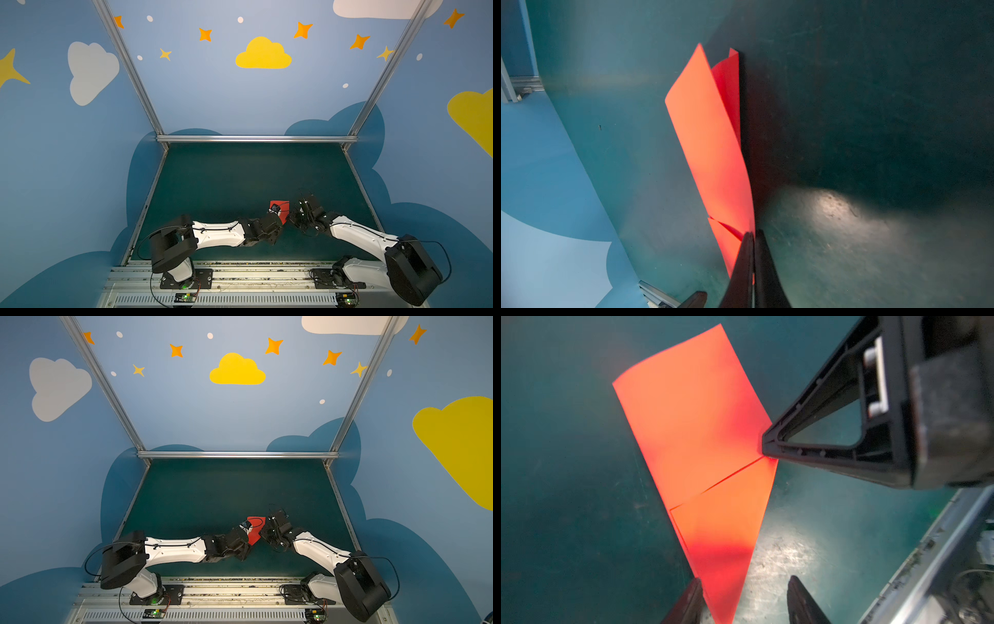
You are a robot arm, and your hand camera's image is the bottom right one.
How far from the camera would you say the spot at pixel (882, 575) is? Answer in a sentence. The estimated depth of the spot at pixel (882, 575) from the camera is 16.7 centimetres.
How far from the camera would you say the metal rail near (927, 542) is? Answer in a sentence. The estimated depth of the metal rail near (927, 542) from the camera is 18.2 centimetres.
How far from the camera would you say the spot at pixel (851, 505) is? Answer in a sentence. The estimated depth of the spot at pixel (851, 505) from the camera is 17.2 centimetres.
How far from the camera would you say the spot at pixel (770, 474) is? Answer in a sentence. The estimated depth of the spot at pixel (770, 474) from the camera is 15.5 centimetres.
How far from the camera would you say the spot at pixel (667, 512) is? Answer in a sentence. The estimated depth of the spot at pixel (667, 512) from the camera is 13.6 centimetres.
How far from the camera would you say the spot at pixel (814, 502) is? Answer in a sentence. The estimated depth of the spot at pixel (814, 502) from the camera is 16.4 centimetres.
